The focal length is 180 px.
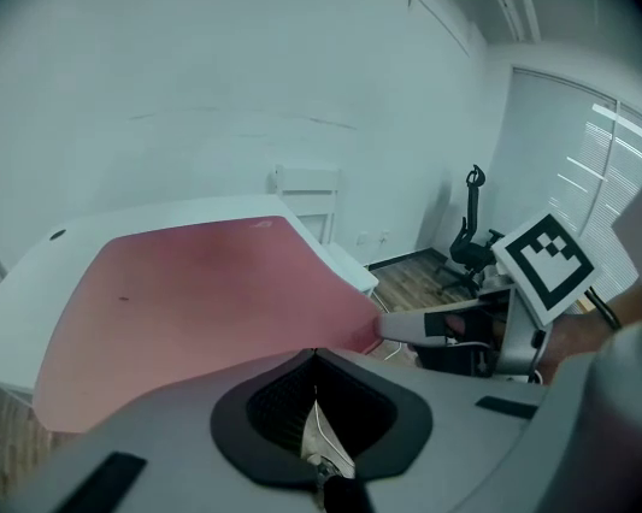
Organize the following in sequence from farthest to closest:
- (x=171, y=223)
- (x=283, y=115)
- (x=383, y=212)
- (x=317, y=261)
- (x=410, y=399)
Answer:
1. (x=383, y=212)
2. (x=283, y=115)
3. (x=171, y=223)
4. (x=317, y=261)
5. (x=410, y=399)

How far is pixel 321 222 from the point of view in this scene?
1.072 meters

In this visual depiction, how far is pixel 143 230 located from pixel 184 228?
127mm

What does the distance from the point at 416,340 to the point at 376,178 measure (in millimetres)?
1173

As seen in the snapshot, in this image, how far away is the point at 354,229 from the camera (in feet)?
4.098

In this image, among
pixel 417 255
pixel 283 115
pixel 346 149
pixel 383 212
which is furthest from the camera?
pixel 417 255

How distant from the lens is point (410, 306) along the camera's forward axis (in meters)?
1.367

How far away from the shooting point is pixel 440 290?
159.7 centimetres

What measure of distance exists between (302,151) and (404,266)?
151.9 centimetres

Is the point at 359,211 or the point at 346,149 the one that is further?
the point at 359,211

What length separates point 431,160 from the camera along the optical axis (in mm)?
1315

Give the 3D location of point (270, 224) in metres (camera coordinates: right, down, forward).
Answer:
(-0.115, -0.074, 0.403)

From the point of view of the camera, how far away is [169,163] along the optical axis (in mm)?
536

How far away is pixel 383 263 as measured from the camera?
168.4 centimetres

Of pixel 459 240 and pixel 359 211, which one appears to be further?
pixel 459 240

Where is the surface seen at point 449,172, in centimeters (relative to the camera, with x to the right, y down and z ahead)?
(129.2, -84.1, 154.1)

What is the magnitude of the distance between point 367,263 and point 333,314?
54.94 inches

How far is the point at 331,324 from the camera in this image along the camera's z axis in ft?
0.596

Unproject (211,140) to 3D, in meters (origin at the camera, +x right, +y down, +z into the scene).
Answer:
(-0.427, -0.469, 0.584)

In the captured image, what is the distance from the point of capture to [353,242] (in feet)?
4.297

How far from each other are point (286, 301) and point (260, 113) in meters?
0.803

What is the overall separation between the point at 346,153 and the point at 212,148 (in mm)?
667
